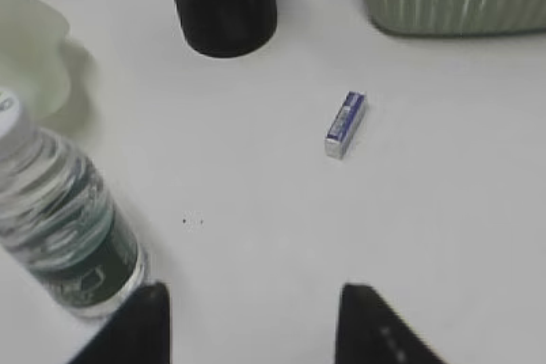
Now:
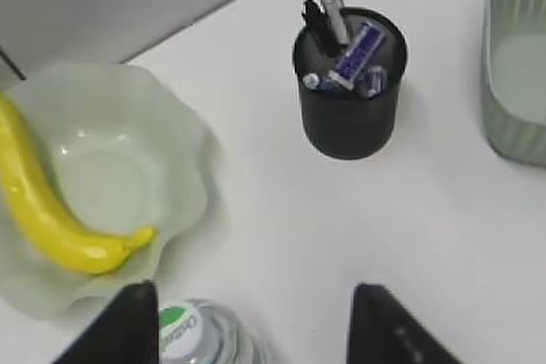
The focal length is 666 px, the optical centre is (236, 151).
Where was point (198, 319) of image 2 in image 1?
[18, 105]
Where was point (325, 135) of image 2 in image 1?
[202, 27]
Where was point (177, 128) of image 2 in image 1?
[39, 32]
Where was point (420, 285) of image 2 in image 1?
[315, 163]
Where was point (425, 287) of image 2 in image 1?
[321, 164]
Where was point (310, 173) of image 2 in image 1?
[192, 76]
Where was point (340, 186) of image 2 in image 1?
[225, 84]
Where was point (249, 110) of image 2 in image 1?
[126, 29]
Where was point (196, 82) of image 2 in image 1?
[69, 11]
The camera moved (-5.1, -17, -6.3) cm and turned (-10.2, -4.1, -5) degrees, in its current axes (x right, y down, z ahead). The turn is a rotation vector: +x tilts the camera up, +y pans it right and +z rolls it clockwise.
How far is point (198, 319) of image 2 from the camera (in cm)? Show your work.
In image 1: (18, 105)
Lens distortion: small
With the camera's turn undone = (18, 105) rotated by (10.2, 4.1, 5) degrees = (74, -32)
Shift in y = -32 - 319 = -351 px
Pixels from centre = -32 - 151 = -183 px
Depth = (focal length · move down - pixels from centre · move ahead) / shift = (666 · (-17) - (-183) · (-6.3)) / (-351) = (-11322 - 1152.9) / (-351) = -12474.9 / (-351) = 35.5 cm
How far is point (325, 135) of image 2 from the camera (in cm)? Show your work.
In image 1: (202, 27)
Lens distortion: small
With the camera's turn undone = (202, 27) rotated by (10.2, 4.1, 5) degrees = (266, -102)
Shift in y = -102 - 135 = -237 px
Pixels from centre = -102 - 151 = -253 px
Depth = (focal length · move down - pixels from centre · move ahead) / shift = (666 · (-17) - (-253) · (-6.3)) / (-237) = (-11322 - 1593.9) / (-237) = -12915.9 / (-237) = 54.5 cm
